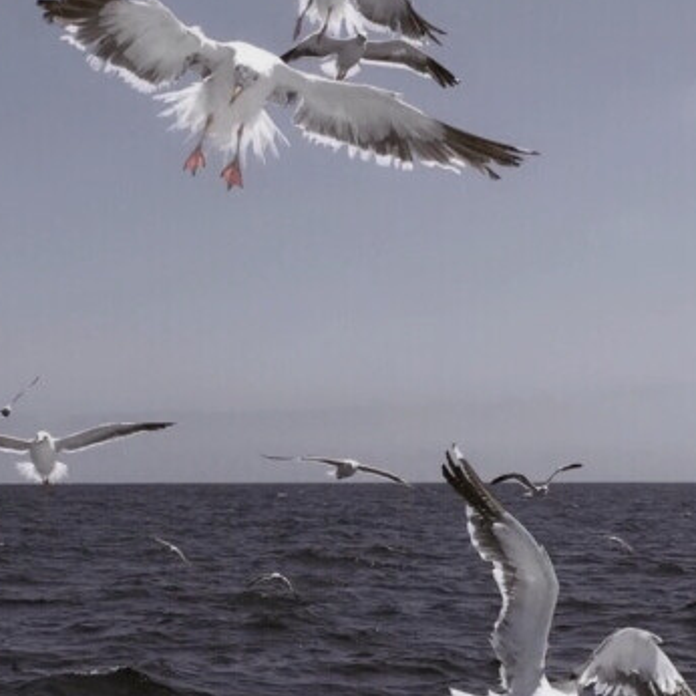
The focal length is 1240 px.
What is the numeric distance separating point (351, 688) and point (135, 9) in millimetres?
13006

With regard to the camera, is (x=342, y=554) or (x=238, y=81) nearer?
(x=238, y=81)

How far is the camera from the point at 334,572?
35.9m

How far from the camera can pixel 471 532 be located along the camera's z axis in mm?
8892

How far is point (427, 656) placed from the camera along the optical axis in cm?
2058

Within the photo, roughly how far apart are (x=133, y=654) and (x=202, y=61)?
47.8 ft

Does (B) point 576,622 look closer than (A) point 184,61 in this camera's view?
No

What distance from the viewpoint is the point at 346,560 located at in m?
40.3

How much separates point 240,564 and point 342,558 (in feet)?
14.0

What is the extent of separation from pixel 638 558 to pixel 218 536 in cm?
1973

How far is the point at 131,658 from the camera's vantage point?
64.1 ft

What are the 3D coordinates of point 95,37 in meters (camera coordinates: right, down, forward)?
(-1.40, -1.72, 6.84)

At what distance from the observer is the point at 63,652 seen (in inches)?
796

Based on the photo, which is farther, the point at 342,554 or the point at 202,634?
the point at 342,554

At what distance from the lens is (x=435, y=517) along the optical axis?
7988 centimetres

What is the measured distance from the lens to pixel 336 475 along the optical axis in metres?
12.8

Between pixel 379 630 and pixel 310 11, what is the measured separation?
15877mm

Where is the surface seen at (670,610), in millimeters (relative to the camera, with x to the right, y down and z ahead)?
(6880, 5619, 26646)

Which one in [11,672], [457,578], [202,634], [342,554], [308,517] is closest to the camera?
[11,672]

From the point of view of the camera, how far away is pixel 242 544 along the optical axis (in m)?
48.6

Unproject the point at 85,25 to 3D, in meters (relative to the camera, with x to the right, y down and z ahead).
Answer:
(-1.43, -1.76, 6.75)

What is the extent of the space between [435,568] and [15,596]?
47.1 feet

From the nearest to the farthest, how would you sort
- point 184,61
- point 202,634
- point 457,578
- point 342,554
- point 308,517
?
point 184,61
point 202,634
point 457,578
point 342,554
point 308,517
